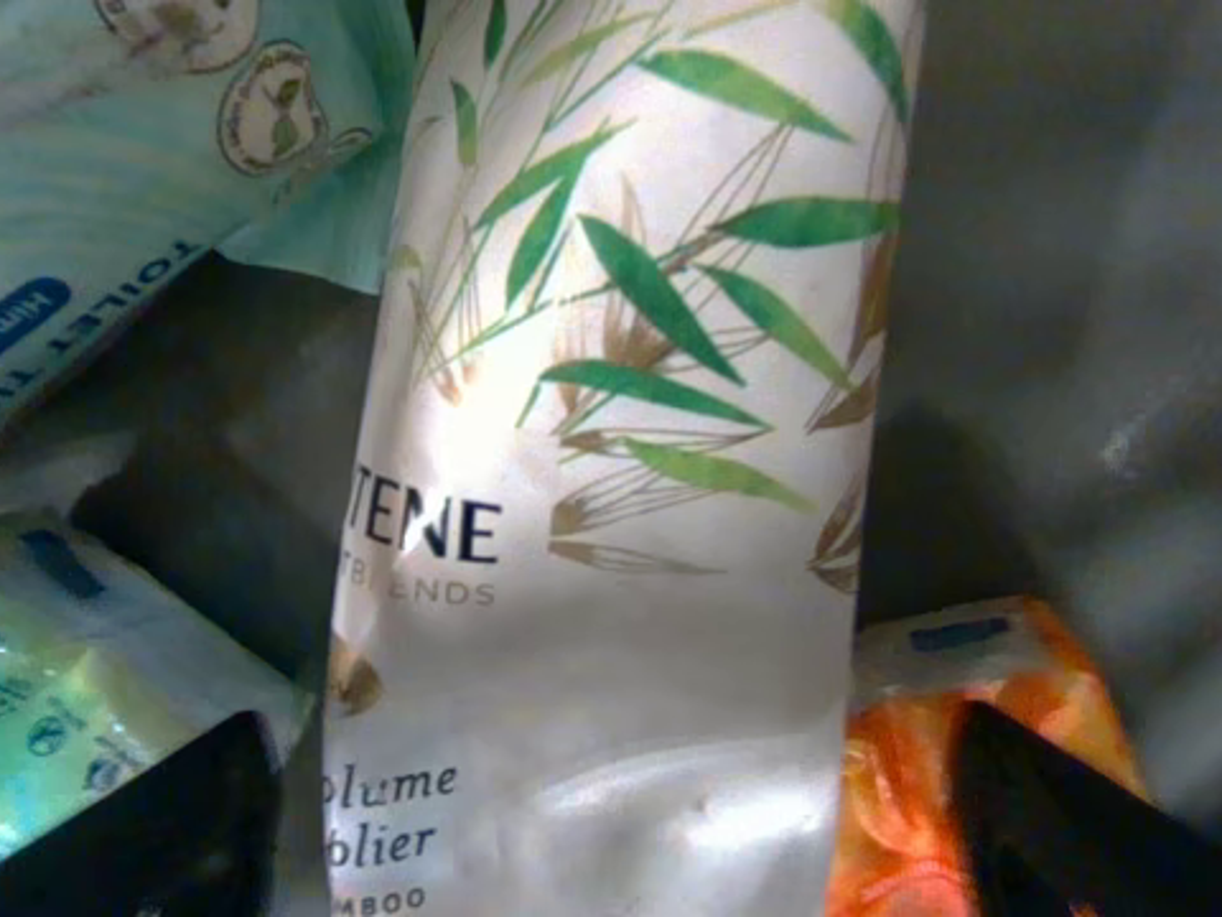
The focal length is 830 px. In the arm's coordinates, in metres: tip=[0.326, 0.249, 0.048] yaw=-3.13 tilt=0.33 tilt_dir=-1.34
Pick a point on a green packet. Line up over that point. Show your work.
Green packet: at (31, 673)
Spot straight below the gripper: (608, 752)
Error right in the picture ≈ -0.066 m
Error up in the picture ≈ 0.009 m
Picture right, in the arm's axes = (cos(yaw), sin(yaw)) = (cos(-3.13), sin(-3.13)) = (-1.000, -0.012)
Picture up, in the arm's axes = (-sin(yaw), cos(yaw)) = (0.012, -1.000)
Move = error right * picture right + error up * picture up = -0.066 * (-1.000, -0.012) + 0.009 * (0.012, -1.000) = (0.066, -0.008) m
Target = tip + move = (0.326, 0.249) + (0.066, -0.008) = (0.392, 0.241) m
Distance to move = sqrt(0.066^2 + (-0.008)^2) = 0.066 m
Lined up before moving (within 0.02 m)? 0.066 >= 0.02, so no
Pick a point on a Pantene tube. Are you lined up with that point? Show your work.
Pantene tube: at (602, 569)
Spot straight below the gripper: (608, 752)
Error right in the picture ≈ 0.001 m
Error up in the picture ≈ 0.026 m
Picture right, in the arm's axes = (cos(yaw), sin(yaw)) = (cos(-3.13), sin(-3.13)) = (-1.000, -0.012)
Picture up, in the arm's axes = (-sin(yaw), cos(yaw)) = (0.012, -1.000)
Move = error right * picture right + error up * picture up = 0.001 * (-1.000, -0.012) + 0.026 * (0.012, -1.000) = (-0.001, -0.026) m
Target = tip + move = (0.326, 0.249) + (-0.001, -0.026) = (0.325, 0.223) m
Distance to move = sqrt((-0.001)^2 + (-0.026)^2) = 0.026 m
Lined up (within 0.02 m)? 0.026 >= 0.02, so no
